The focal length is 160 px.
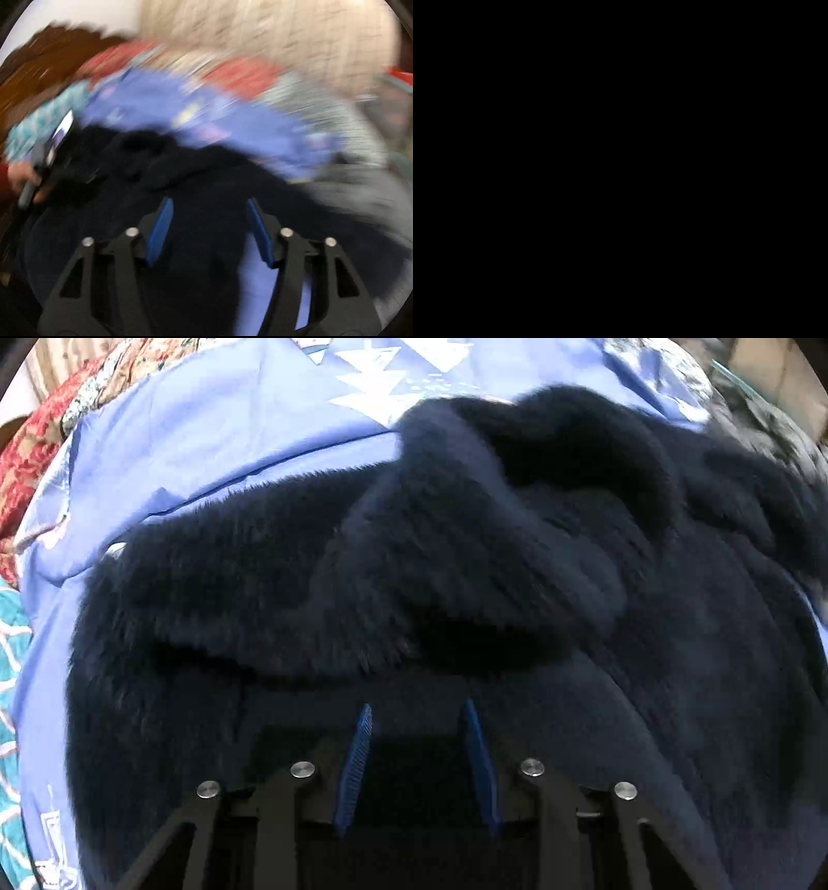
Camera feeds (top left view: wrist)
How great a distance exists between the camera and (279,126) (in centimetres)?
44.6

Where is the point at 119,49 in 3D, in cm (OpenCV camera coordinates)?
(-58.4, -75.8, 70.8)

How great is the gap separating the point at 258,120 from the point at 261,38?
2.530 ft

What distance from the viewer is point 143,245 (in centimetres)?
7.1

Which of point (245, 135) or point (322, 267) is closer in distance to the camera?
point (322, 267)

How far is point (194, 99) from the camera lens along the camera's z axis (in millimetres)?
516

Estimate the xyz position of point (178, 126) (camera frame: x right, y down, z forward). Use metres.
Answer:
(-0.097, -0.124, 0.489)

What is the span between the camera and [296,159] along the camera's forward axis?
0.412 metres

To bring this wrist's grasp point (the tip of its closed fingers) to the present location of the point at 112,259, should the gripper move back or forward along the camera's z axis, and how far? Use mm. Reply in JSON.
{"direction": "back", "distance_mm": 68}

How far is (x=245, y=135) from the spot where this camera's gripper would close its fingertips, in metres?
0.363

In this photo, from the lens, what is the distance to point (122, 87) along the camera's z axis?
568 millimetres

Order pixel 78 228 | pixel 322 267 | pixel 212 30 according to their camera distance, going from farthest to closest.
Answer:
pixel 212 30 > pixel 78 228 > pixel 322 267

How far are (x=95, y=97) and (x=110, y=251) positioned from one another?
799mm

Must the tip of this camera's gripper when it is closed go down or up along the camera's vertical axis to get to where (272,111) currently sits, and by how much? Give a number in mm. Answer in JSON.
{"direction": "up", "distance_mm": 221}

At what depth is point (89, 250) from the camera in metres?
0.057

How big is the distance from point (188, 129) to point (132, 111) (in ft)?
0.791

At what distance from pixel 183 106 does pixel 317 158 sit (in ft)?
1.519

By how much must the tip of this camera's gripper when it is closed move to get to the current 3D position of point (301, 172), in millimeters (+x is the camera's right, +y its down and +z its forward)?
(266, -19, 273)

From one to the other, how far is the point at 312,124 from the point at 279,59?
0.698m

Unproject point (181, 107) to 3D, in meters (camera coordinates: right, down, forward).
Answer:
(-0.092, -0.195, 0.506)

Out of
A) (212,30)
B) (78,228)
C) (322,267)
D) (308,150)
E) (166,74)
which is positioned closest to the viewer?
(322,267)

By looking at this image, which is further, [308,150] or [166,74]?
[166,74]

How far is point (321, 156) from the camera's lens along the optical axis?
1.313 feet

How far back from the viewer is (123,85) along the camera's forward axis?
571mm

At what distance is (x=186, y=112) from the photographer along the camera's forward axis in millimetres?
499

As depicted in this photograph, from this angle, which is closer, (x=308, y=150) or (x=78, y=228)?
(x=78, y=228)

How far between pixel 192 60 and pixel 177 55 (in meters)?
0.102
